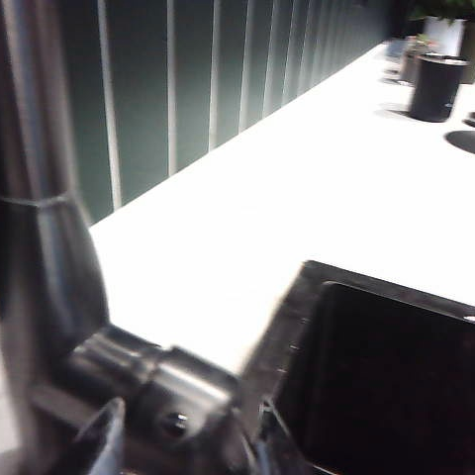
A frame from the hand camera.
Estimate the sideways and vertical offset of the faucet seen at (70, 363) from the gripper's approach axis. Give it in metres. Left by 0.047 m and down by 0.034 m.
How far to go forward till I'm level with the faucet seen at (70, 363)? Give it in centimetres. 5.0 cm.
